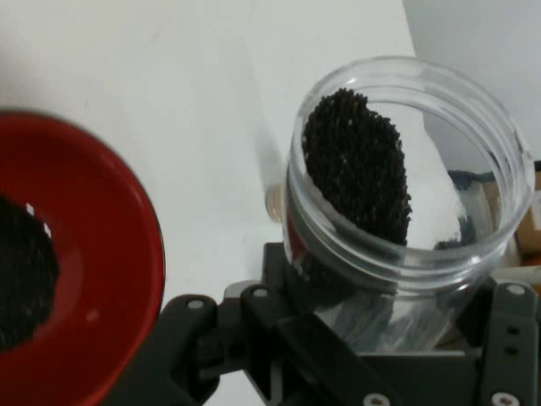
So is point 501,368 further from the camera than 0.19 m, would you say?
No
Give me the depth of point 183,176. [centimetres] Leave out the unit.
42.0
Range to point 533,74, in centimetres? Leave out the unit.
99.2
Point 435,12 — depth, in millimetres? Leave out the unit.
896
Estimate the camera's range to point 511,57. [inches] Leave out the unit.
38.1
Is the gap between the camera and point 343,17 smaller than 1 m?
Yes
